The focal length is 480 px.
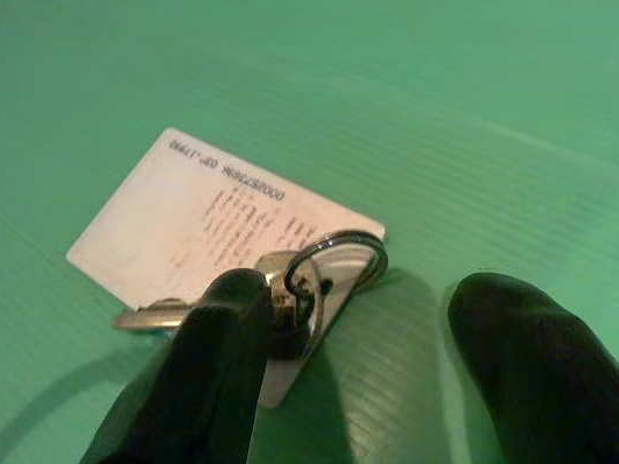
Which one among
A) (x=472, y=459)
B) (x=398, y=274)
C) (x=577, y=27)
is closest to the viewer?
(x=472, y=459)

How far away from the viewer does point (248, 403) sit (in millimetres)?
88

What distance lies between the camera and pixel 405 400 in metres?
0.105

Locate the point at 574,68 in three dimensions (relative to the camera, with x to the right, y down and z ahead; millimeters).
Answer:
(77, -48, 135)

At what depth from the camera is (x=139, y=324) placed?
0.413ft

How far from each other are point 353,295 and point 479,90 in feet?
0.242

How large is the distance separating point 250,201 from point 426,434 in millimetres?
79

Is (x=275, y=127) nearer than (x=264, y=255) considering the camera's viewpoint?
No

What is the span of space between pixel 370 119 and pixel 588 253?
0.072 m

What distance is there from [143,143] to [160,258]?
0.160 feet

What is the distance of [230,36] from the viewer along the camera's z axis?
0.182 m

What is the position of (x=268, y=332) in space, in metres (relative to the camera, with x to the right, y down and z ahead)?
(-0.009, 0.023, 0.107)

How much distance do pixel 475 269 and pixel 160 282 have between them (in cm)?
8.7

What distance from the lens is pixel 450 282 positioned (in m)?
0.116

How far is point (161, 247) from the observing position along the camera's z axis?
143 mm

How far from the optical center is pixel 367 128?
0.476 ft

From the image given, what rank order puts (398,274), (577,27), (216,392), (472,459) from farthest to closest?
(577,27), (398,274), (472,459), (216,392)

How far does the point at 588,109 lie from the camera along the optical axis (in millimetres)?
128

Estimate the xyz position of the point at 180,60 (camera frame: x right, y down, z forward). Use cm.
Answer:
(-4.9, -6.5, 18.4)

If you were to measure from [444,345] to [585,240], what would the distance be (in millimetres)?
44

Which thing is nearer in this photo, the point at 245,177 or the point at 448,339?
the point at 448,339

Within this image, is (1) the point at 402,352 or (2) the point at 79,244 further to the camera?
(2) the point at 79,244

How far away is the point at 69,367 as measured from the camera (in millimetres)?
134
